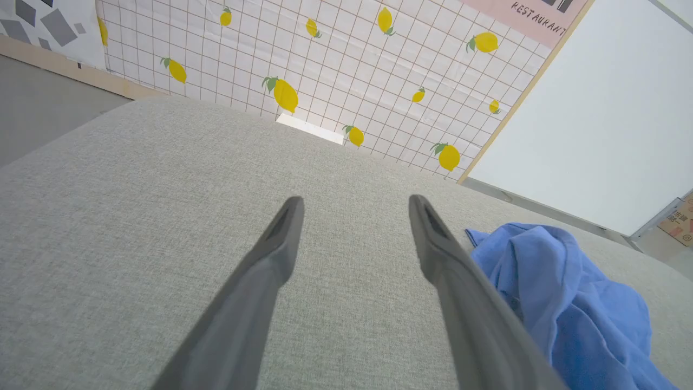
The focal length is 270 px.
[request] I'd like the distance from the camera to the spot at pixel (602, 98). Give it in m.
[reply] Approximately 0.956 m.
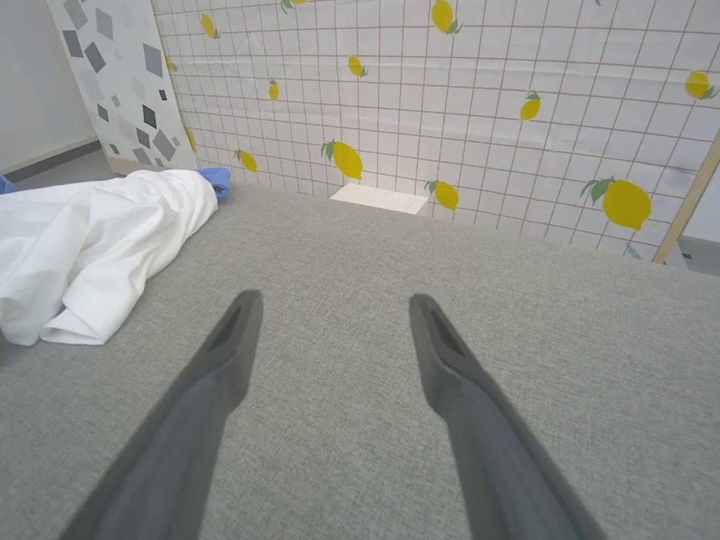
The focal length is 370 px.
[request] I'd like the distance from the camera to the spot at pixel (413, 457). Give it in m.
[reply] Approximately 0.169 m.
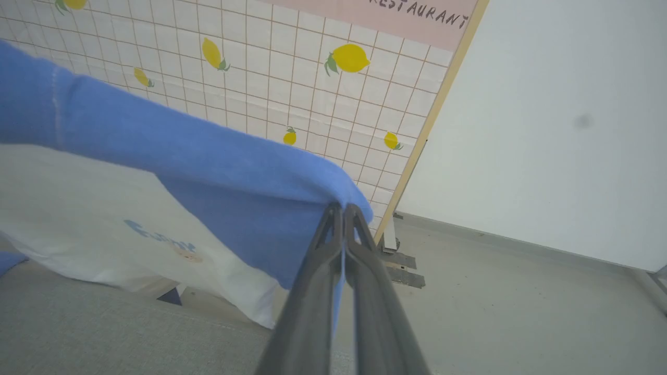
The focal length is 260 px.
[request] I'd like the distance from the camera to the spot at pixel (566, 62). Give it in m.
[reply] Approximately 0.602 m.
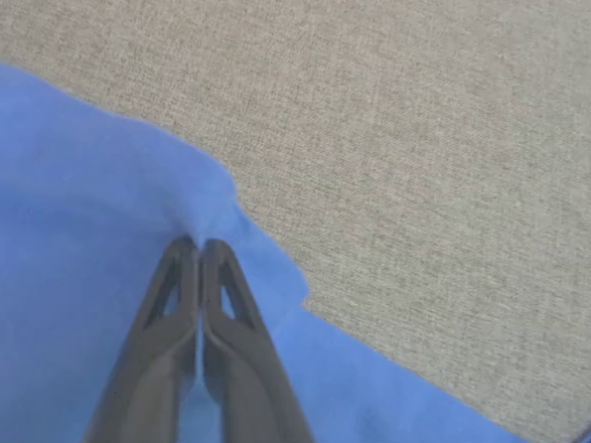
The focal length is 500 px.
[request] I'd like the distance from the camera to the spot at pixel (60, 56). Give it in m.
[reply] Approximately 0.151 m.
